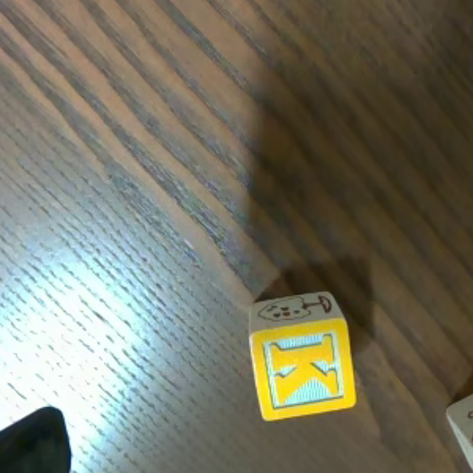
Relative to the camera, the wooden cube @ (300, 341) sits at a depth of 0.154 m.
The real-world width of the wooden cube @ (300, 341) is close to 0.029 m.
